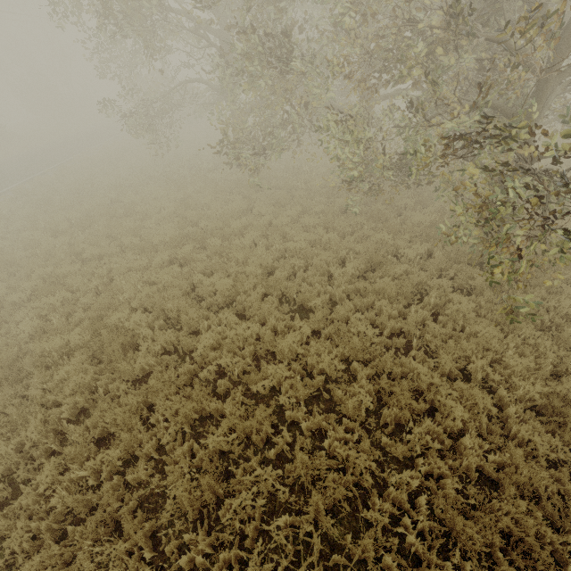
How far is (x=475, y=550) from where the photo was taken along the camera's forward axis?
3.70 meters

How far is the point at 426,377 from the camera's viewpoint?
5133 millimetres

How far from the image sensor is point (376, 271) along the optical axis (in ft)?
26.9

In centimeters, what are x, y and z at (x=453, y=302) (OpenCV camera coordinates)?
(398, 39, 676)

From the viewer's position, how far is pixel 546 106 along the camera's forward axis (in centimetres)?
682

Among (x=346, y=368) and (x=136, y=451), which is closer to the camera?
(x=136, y=451)

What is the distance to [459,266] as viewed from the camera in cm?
781

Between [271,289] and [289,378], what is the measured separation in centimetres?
257

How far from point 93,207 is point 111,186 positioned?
2.53 m

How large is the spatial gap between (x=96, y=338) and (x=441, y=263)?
908cm

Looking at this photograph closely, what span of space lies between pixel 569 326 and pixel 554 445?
3.02 metres

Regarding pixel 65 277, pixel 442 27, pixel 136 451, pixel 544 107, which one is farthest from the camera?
pixel 65 277

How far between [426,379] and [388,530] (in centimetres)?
235

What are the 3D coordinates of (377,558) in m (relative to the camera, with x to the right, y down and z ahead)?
(1.24, 3.65, 3.82)

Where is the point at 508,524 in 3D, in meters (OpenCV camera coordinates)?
(2.83, 3.04, 3.63)

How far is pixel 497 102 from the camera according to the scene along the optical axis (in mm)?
6543

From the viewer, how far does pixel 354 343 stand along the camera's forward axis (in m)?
5.83

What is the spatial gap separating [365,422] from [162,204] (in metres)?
11.9

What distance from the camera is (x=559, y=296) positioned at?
641cm

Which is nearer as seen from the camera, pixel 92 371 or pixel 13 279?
pixel 92 371

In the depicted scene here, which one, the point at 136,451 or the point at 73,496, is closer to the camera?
the point at 73,496

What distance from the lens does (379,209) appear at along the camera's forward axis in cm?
1000

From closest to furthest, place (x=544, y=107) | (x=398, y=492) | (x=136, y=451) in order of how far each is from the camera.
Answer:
1. (x=398, y=492)
2. (x=136, y=451)
3. (x=544, y=107)
